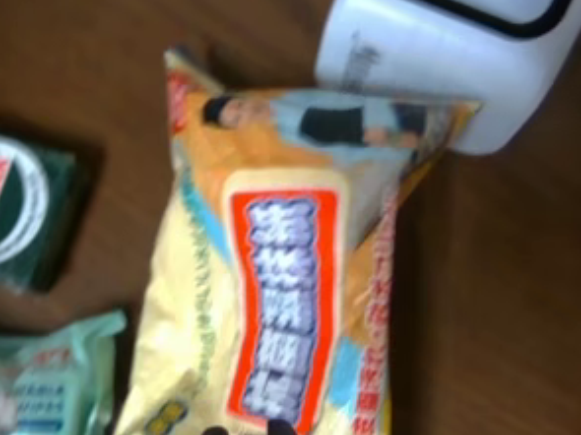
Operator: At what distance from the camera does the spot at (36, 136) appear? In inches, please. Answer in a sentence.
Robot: The camera is separated from the spot at (36, 136) by 11.7 in.
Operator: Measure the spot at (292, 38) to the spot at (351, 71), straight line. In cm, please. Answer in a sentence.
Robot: In the real scene, the spot at (292, 38) and the spot at (351, 71) are separated by 5.0 cm, point to point.
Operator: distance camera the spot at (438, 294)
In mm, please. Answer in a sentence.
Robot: The range from the camera to the spot at (438, 294) is 288 mm.
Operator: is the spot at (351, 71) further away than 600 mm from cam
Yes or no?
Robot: No
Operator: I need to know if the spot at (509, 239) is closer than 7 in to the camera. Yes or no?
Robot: No
